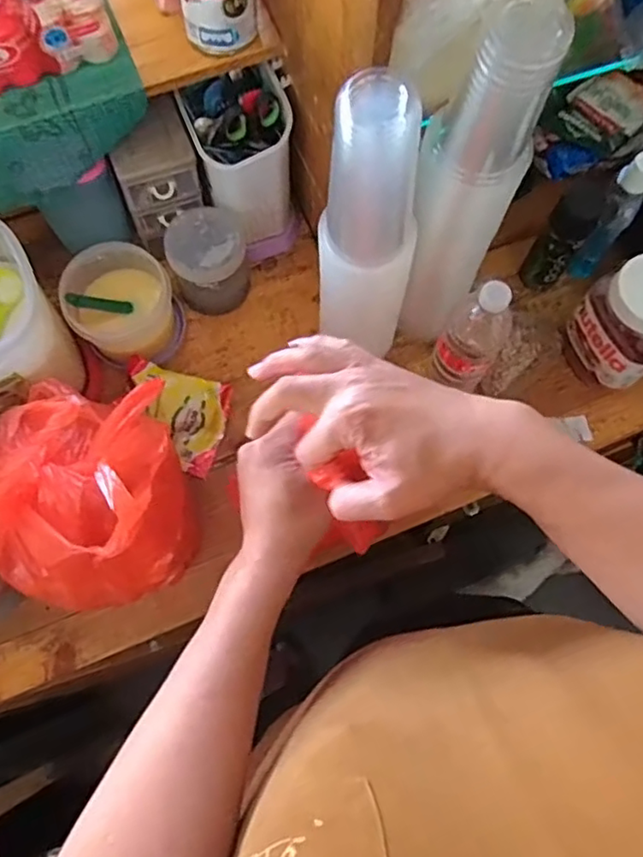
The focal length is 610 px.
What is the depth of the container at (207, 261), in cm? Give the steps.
Opposite edges: (207, 206), (207, 315)
True span ≈ 13.0 cm
Apparent span = 315 - 206 = 109 px
Distance = focal length × true span / apparent span = 610 × 13.0 / 109 = 72.8 cm
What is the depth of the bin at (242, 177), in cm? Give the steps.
Opposite edges: (223, 74), (285, 252)
True span ≈ 22.5 cm
Apparent span = √((285 - 223)² + (252 - 74)²) = 188 px
Distance = focal length × true span / apparent span = 610 × 22.5 / 188 = 73.0 cm
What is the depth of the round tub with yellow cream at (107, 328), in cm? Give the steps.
Opposite edges: (119, 241), (119, 362)
True span ≈ 14.1 cm
Apparent span = 362 - 241 = 121 px
Distance = focal length × true span / apparent span = 610 × 14.1 / 121 = 71.1 cm
